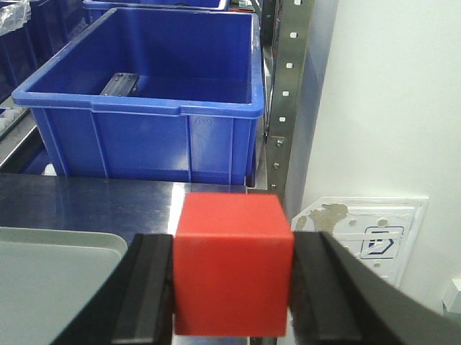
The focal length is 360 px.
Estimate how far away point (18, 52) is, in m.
0.823
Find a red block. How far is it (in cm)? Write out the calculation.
Pixel: (233, 244)
Endpoints: (174, 263), (290, 266)
Span in the image = sqrt((290 - 174)**2 + (266 - 263)**2) = 116 px
True span ~ 3.4 cm
Depth = focal length * true span / span in the image = 360 * 3.4 / 116 = 10.6 cm
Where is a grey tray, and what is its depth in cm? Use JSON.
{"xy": [53, 269], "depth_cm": 38.7}
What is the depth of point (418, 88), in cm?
67.6
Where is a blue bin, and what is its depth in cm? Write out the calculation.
Pixel: (184, 129)
Endpoints: (19, 87), (263, 100)
Span in the image = sqrt((263 - 19)**2 + (100 - 87)**2) = 244 px
True span ~ 33.3 cm
Depth = focal length * true span / span in the image = 360 * 33.3 / 244 = 49.1 cm
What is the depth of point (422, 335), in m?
0.064
